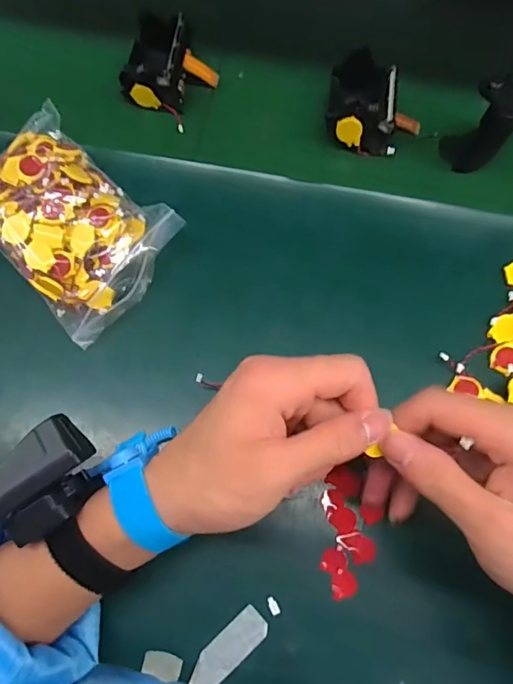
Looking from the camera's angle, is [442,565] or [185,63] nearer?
[442,565]

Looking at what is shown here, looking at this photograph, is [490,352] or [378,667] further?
[490,352]

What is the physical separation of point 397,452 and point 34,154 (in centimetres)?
32.1

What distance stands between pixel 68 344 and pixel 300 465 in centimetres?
20.3

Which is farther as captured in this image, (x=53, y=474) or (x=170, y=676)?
(x=170, y=676)

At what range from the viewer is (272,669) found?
0.923 ft

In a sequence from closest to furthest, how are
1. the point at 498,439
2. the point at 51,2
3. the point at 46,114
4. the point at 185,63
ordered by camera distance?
the point at 498,439 → the point at 46,114 → the point at 185,63 → the point at 51,2

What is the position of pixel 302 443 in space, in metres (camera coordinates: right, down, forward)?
(0.020, 0.047, 0.214)

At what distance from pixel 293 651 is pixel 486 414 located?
18.8 cm

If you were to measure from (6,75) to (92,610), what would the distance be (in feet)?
6.136

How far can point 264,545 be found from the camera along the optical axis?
1.010ft

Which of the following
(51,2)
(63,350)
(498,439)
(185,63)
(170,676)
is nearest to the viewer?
(498,439)

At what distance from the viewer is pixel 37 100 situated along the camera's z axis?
5.410ft

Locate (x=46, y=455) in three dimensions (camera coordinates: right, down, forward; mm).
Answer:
(-104, 57, 229)

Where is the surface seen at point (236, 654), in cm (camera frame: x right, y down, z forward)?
(-1.3, 19.4, 28.3)

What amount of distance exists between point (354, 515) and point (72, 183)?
30.3cm

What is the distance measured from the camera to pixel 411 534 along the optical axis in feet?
1.007

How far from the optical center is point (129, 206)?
14.57 inches

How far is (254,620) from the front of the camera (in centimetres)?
29.0

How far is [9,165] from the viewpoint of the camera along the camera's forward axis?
13.74 inches

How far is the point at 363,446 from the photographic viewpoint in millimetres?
221

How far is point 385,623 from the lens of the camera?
0.956 feet

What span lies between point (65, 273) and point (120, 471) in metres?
0.163
